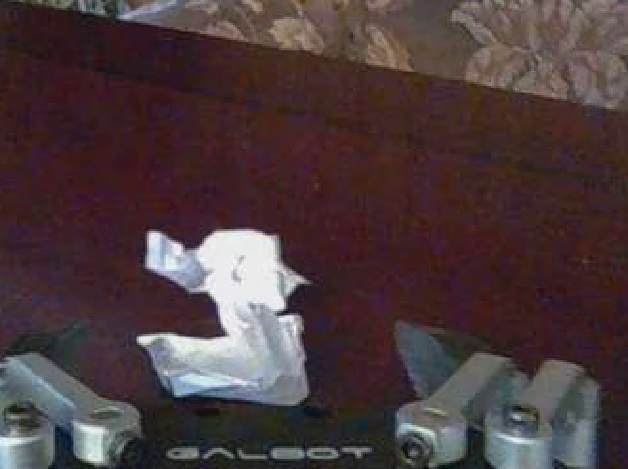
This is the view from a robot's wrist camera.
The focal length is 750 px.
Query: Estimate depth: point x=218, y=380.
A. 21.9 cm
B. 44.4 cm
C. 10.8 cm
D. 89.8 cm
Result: A
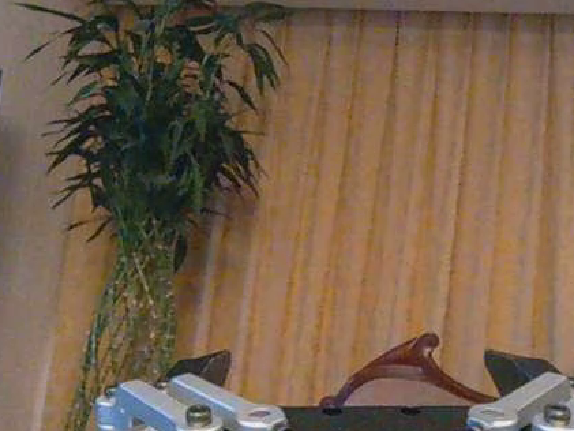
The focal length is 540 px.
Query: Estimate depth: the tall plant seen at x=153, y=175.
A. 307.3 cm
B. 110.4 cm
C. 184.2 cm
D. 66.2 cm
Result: C
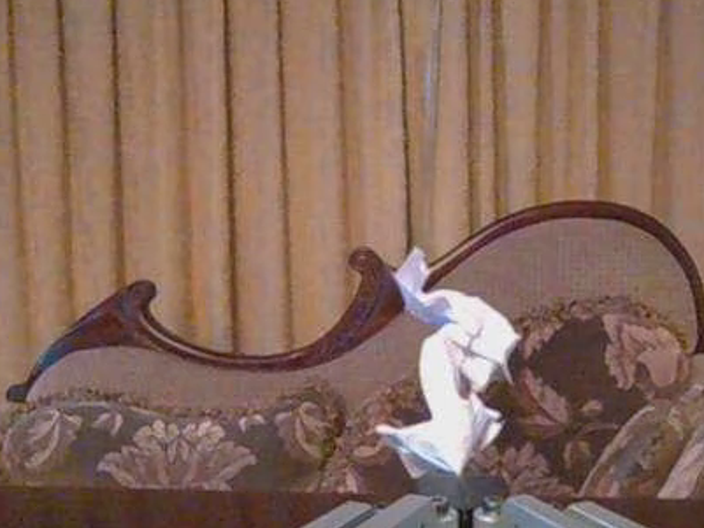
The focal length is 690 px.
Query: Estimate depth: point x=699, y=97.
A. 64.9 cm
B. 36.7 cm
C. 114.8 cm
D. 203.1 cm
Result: D
